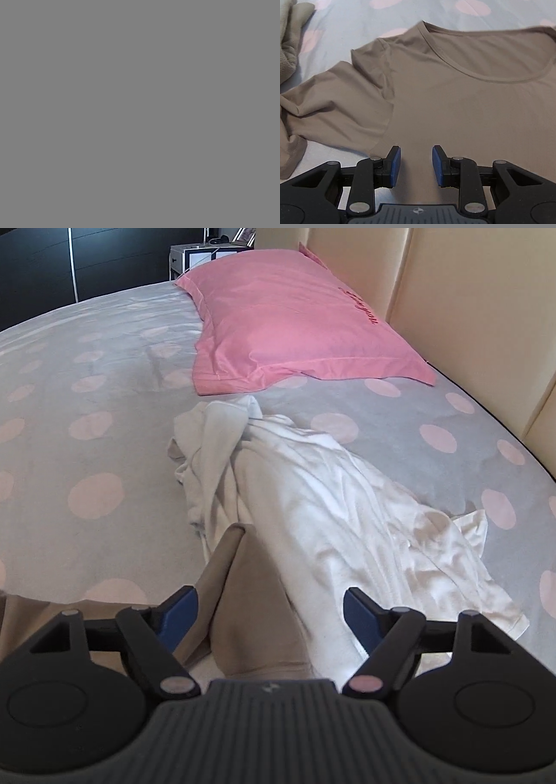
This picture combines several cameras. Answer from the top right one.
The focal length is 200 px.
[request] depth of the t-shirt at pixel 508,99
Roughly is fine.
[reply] 23 centimetres
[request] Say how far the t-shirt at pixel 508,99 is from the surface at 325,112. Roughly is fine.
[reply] 23 centimetres
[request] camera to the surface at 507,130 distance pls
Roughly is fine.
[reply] 21 centimetres
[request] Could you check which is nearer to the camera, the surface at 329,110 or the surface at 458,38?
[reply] The surface at 329,110
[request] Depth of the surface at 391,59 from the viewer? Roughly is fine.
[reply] 27 centimetres
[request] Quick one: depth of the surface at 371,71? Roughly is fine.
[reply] 25 centimetres
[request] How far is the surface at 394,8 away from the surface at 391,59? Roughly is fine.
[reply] 15 centimetres
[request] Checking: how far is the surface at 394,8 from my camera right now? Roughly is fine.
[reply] 35 centimetres
